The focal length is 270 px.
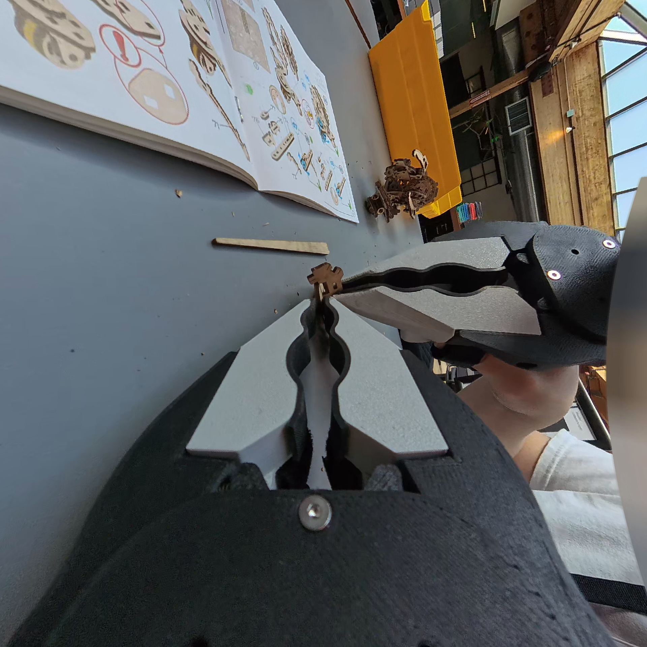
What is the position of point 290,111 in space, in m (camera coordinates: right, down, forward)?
(-0.021, -0.140, 0.179)

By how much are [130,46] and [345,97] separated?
0.30 m

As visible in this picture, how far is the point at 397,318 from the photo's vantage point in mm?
143

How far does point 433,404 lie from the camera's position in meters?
0.07

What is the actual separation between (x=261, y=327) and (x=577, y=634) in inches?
4.78

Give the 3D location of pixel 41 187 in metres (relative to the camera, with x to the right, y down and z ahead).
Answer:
(-0.072, -0.035, 0.069)

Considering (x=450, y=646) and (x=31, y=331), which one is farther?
(x=31, y=331)

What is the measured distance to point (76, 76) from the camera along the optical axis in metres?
0.07

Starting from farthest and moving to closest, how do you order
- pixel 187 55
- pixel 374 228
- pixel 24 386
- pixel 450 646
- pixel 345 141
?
pixel 374 228
pixel 345 141
pixel 187 55
pixel 24 386
pixel 450 646

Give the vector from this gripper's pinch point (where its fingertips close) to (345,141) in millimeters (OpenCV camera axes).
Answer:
(24, -178, 134)

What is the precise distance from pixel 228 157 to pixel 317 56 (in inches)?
9.40

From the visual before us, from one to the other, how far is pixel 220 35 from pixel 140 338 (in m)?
0.16

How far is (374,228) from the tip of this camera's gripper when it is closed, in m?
0.22

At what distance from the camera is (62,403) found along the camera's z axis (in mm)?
66

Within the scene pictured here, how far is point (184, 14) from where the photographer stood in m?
0.10

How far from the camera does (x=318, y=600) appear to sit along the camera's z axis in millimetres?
41

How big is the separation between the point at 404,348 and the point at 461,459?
295 mm

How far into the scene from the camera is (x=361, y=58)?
42.3 centimetres

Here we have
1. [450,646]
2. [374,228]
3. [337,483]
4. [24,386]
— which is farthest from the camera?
[374,228]

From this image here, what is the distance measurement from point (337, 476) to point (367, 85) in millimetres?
540

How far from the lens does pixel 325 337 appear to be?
18.1 cm

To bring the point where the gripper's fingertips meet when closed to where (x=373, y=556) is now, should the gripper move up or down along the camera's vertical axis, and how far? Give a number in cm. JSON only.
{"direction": "down", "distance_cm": 5.3}

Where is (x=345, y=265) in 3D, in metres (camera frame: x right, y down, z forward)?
(0.019, -0.050, 0.235)

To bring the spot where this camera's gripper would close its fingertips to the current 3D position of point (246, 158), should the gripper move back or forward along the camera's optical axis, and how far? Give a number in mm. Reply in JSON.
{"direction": "back", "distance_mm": 24}

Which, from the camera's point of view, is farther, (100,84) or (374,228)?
(374,228)

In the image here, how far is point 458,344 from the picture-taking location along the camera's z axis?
0.14 metres

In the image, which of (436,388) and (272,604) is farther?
(436,388)
